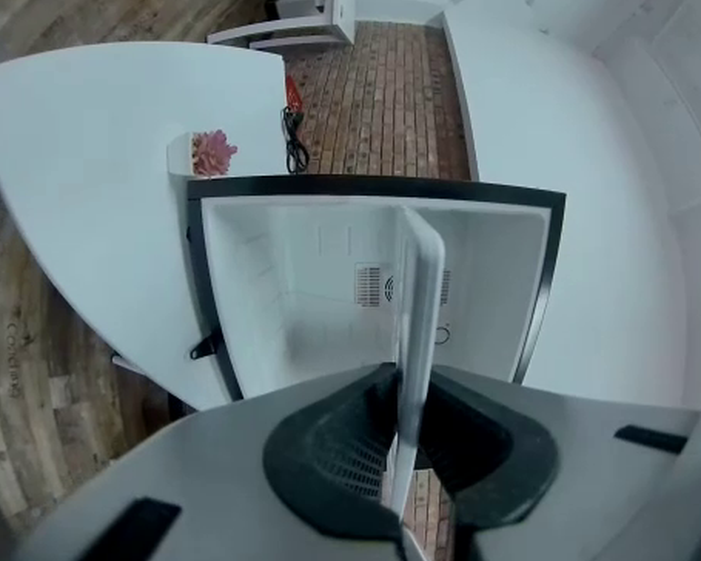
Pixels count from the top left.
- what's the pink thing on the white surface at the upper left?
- it looks like a pink flower or succulent in a white pot.
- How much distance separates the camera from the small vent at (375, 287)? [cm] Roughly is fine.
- Depth: 48 cm.
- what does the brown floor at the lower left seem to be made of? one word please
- wood
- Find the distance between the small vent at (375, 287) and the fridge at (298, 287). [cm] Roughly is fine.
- They're about 16 cm apart.
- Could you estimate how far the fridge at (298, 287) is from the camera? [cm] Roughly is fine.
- The depth is 49 cm.
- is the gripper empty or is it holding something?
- it's holding a thin white panel between its fingers.
